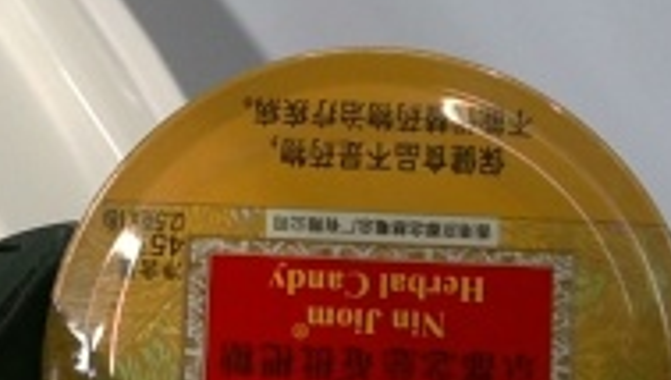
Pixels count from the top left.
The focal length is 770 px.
Q: For this image, determine the depth of point [285, 232].
A: 8.0 centimeters
Q: Find the depth of point [189, 367].
A: 7.7 centimeters
Q: Report the depth value at point [346, 40].
A: 29.2 centimeters
Q: Now find how far the round yellow candy tin at [374, 353] is from point [12, 5].
A: 26.4 centimeters
Q: Out of the round yellow candy tin at [374, 353] and point [12, 5], which one is the farther away?
A: point [12, 5]
